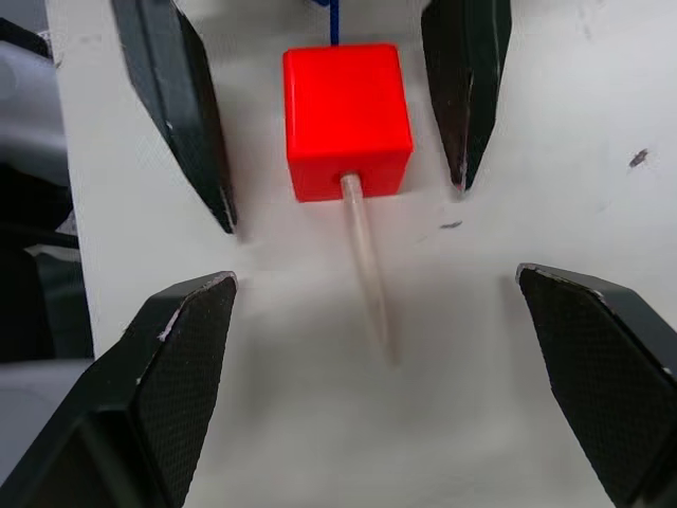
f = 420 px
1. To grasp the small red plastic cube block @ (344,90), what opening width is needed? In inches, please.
1.1 in
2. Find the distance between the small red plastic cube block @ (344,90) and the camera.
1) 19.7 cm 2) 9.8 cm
2
